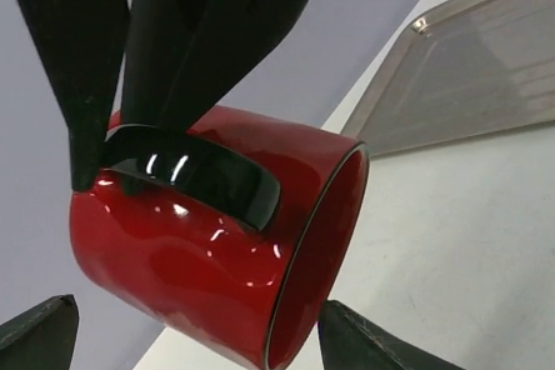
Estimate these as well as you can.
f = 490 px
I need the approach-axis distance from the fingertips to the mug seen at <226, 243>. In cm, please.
1.4 cm
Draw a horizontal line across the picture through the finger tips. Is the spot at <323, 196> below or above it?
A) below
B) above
B
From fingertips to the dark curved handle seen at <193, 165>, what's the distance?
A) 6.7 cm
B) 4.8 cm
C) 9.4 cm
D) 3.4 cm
B
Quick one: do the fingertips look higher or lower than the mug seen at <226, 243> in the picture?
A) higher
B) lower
B
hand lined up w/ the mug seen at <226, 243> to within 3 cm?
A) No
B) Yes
B
